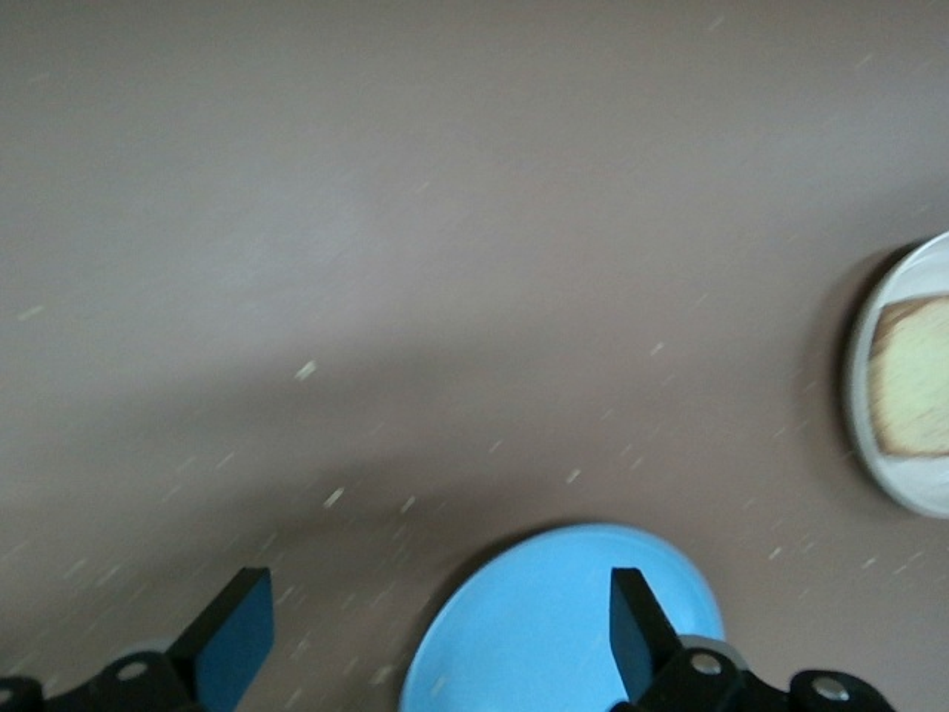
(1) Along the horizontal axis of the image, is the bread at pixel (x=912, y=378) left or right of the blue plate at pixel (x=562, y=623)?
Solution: Right.
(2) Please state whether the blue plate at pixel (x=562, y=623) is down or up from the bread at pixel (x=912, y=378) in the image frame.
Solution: Down.
